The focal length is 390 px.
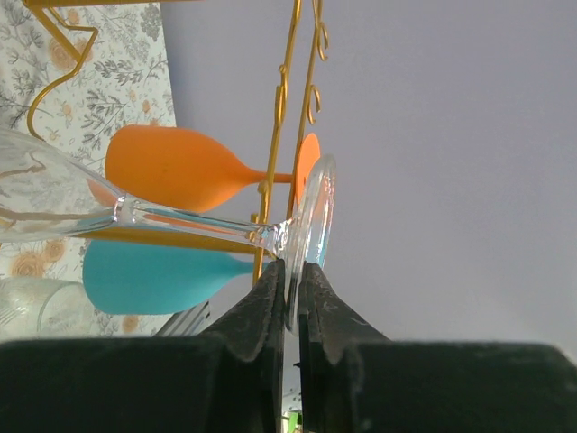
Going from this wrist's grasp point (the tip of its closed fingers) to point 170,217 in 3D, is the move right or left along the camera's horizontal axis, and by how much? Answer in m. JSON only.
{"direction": "left", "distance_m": 0.052}

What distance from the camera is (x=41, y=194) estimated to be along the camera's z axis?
16.0 cm

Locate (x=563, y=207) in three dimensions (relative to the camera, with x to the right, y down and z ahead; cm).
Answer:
(47.6, -1.5, 64.9)

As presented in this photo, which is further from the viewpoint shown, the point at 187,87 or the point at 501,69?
the point at 187,87

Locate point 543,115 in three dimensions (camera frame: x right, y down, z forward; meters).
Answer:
(0.414, -0.163, 0.612)

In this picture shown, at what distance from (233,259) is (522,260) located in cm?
61.9

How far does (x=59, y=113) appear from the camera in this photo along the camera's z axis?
48.9 centimetres

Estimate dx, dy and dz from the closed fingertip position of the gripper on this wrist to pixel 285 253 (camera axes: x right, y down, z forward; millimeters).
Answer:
(-4, -7, -6)

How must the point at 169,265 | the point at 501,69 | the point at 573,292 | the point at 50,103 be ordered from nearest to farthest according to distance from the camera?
1. the point at 169,265
2. the point at 50,103
3. the point at 501,69
4. the point at 573,292

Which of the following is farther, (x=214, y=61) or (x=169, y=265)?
(x=214, y=61)

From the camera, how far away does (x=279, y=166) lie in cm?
76.4

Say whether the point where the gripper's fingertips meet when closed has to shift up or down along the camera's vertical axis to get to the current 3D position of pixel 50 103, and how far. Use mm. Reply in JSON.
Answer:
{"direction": "up", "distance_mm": 157}

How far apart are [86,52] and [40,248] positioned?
23.8 centimetres

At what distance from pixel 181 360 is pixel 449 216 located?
29.20 inches

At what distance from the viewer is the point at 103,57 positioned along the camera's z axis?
1.826ft

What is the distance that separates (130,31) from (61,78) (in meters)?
0.174

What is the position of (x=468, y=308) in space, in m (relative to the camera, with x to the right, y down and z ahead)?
(0.361, 0.185, 0.759)

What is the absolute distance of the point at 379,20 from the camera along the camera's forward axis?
0.628 meters

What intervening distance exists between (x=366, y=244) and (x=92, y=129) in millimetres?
513

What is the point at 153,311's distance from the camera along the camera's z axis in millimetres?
314

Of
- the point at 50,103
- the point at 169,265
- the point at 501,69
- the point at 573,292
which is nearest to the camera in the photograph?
the point at 169,265

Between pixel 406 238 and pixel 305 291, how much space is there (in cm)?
67.6

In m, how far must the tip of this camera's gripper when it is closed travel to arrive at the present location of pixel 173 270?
0.174

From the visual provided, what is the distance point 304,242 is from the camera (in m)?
0.140

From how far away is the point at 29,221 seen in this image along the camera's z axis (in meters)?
0.161

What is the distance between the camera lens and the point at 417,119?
665 mm

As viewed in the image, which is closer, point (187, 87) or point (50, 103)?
point (50, 103)
